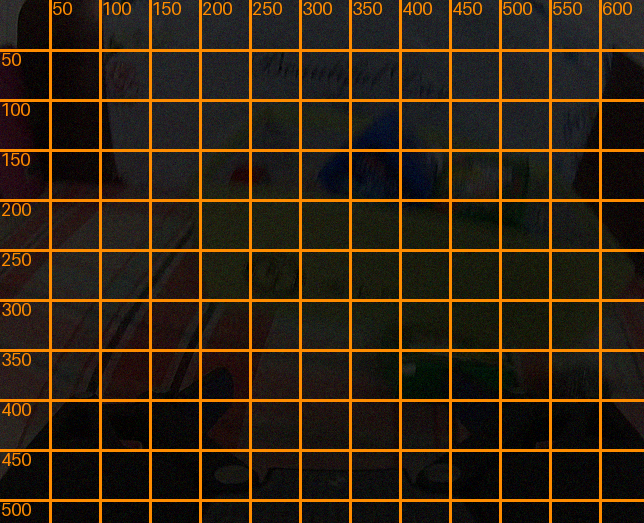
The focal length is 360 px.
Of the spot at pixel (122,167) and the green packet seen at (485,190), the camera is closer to the green packet seen at (485,190).
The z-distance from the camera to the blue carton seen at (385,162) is 193 millimetres.
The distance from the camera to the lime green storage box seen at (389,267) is 189 millimetres.
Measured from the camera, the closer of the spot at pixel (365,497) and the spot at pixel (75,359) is the spot at pixel (365,497).
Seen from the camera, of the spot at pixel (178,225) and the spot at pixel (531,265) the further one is the spot at pixel (178,225).
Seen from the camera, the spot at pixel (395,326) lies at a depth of 218 millimetres.
